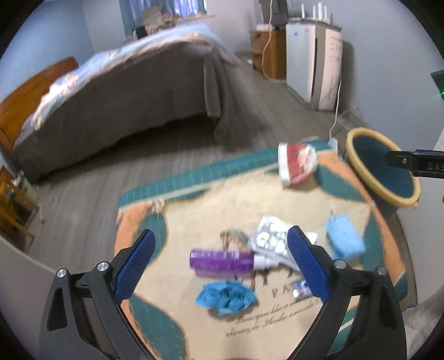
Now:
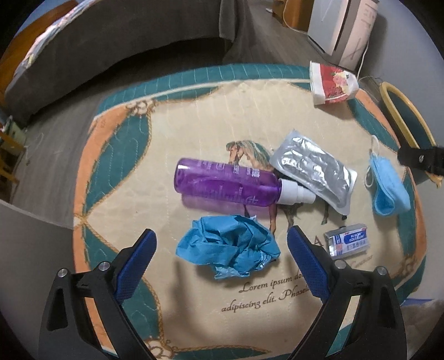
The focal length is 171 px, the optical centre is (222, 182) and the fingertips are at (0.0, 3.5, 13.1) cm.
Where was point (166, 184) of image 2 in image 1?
[184, 263]
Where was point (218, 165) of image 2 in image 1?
[214, 252]
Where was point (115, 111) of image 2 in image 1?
[137, 208]
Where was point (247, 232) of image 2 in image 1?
[233, 289]
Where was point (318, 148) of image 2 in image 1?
[283, 225]
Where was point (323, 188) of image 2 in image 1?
[283, 256]
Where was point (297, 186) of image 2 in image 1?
[264, 259]
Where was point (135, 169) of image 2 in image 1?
[161, 253]
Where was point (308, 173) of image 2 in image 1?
[272, 248]
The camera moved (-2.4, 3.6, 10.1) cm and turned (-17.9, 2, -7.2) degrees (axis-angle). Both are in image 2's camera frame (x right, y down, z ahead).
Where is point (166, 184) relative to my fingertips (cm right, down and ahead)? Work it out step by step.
Same point in image 1: (184, 263)
Lens distortion: too large to triangulate
Estimated depth: about 16.5 cm
Right of the camera: about -5.6 cm
Down from the camera: about 0.1 cm
From the fingertips = (right, down, depth) - fingertips = (-5.6, 0.1, 16.5) - (0.0, 3.5, 13.1) = (-5.6, -3.4, 3.4) cm
Between the fingers? no
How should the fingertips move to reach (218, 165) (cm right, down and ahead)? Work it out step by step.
Same point in image 1: (214, 252)
Lens distortion: too large to triangulate
Estimated depth: about 14.0 cm
Right of the camera = (x - centre x) * depth / focal length = (218 - 222) * 14.0 / 171 = -0.3 cm
Down from the camera = (y - centre y) * depth / focal length = (165 - 182) * 14.0 / 171 = -1.4 cm
From the fingertips = (right, down, depth) - fingertips = (-0.3, -1.4, 14.0) - (0.0, 3.5, 13.1) = (-0.3, -4.9, 0.9) cm
Between the fingers? no
